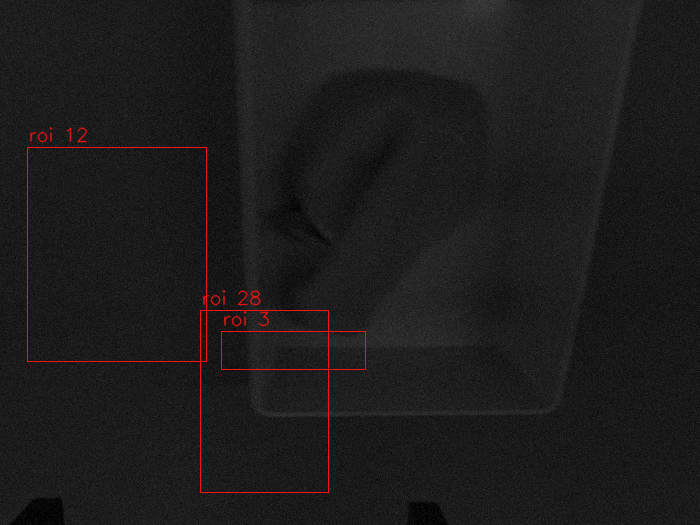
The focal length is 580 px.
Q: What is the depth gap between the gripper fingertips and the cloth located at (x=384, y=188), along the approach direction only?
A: 0.301 m
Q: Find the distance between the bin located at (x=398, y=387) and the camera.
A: 0.489 m
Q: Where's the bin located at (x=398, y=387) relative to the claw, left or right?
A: Right
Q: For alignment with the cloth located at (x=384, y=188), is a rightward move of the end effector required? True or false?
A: True
